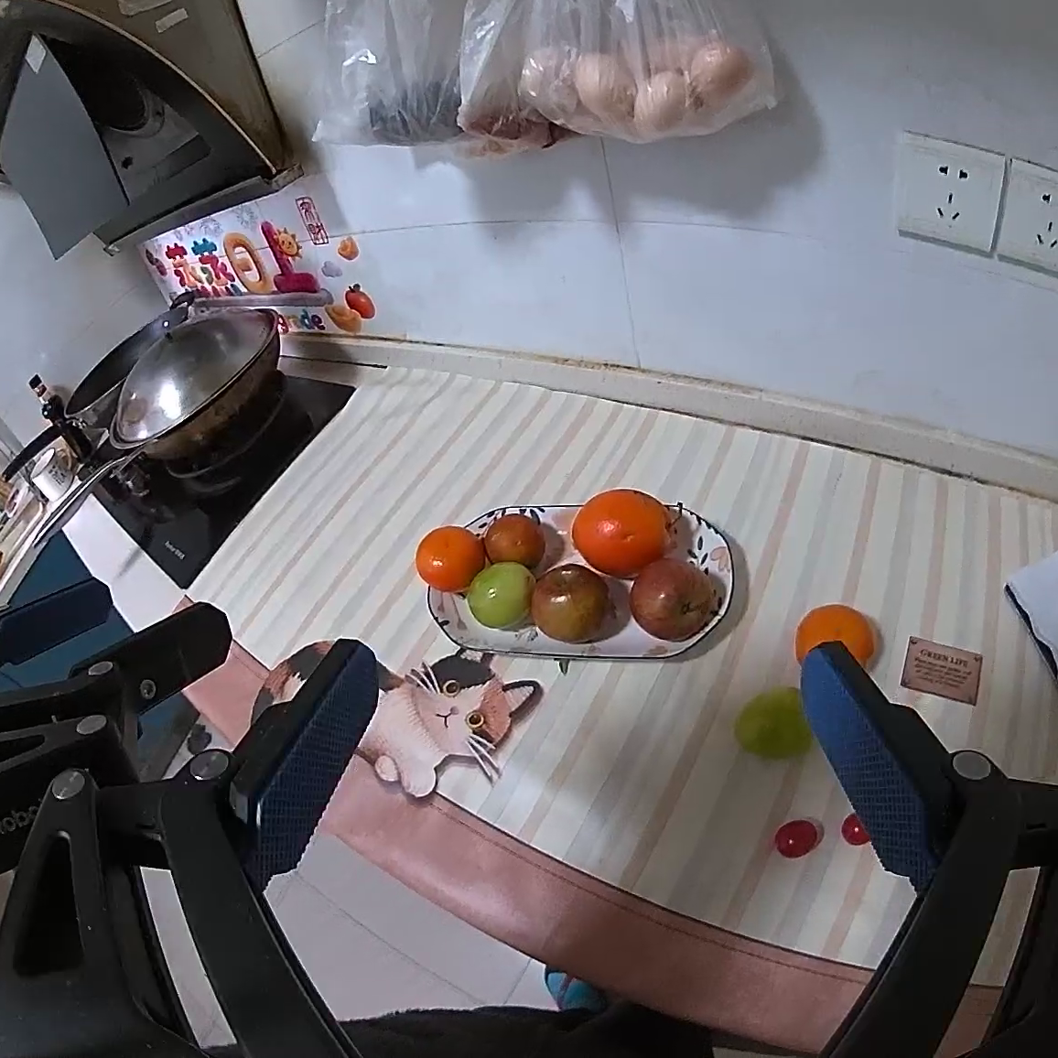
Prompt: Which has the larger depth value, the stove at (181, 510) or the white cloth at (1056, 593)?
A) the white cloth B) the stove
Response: B) the stove

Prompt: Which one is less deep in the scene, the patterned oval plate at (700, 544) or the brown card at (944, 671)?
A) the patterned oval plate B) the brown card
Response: B) the brown card

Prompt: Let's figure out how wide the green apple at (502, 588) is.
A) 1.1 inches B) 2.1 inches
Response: B) 2.1 inches

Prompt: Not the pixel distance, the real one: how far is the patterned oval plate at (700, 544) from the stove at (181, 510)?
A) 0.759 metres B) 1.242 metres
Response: A) 0.759 metres

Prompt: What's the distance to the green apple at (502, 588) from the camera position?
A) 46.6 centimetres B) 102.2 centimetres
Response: A) 46.6 centimetres

